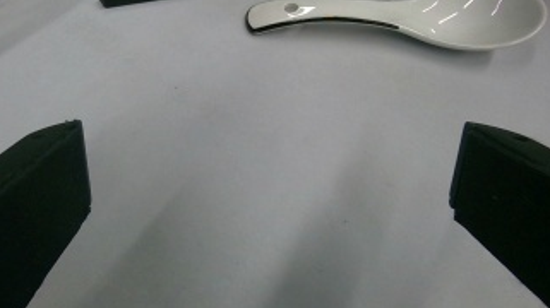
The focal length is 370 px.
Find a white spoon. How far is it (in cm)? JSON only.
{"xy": [482, 16], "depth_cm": 17.6}
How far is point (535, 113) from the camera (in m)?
0.164
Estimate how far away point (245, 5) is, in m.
0.183
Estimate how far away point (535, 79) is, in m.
0.176
